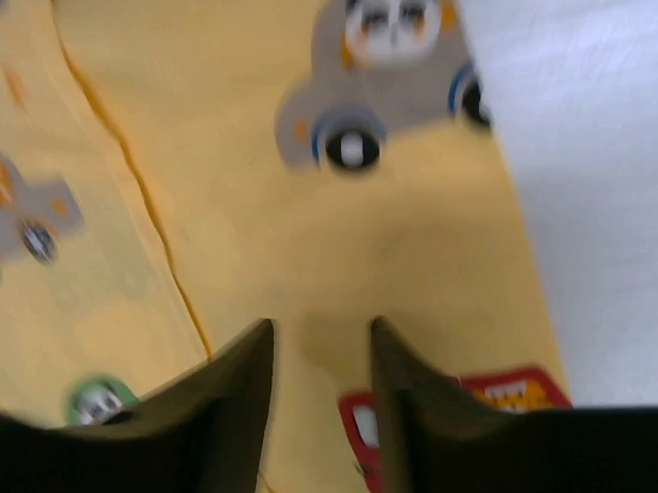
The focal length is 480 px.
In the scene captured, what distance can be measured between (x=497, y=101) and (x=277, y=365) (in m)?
0.124

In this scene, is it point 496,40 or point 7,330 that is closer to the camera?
point 496,40

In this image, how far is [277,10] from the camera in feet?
0.530

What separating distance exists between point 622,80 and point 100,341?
23.0 cm

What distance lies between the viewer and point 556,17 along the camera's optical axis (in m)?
0.132

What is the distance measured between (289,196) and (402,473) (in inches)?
4.56

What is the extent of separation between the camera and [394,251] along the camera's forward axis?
161 millimetres

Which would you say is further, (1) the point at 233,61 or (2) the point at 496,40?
(1) the point at 233,61

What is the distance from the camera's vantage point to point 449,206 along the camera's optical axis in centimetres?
15.2

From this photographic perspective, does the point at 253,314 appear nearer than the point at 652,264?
No

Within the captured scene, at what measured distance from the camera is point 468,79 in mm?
143

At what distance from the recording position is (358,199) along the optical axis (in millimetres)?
163

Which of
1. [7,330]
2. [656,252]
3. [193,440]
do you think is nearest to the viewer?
[193,440]

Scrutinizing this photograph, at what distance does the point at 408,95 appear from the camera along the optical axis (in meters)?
0.150

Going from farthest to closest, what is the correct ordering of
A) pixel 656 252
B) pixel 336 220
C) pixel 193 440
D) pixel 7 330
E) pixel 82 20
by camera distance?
pixel 7 330, pixel 82 20, pixel 336 220, pixel 656 252, pixel 193 440

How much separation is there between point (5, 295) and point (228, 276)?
140 mm

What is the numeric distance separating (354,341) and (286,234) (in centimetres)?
4.7

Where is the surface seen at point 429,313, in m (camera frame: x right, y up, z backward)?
(0.034, -0.023, -0.161)

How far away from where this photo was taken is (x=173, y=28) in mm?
177

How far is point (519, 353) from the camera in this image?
15.2 centimetres

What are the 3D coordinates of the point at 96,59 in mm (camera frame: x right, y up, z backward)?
(-92, 74, -192)

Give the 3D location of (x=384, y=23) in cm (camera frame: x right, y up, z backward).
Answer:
(1.7, 6.9, -14.9)

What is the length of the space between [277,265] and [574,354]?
10.5cm
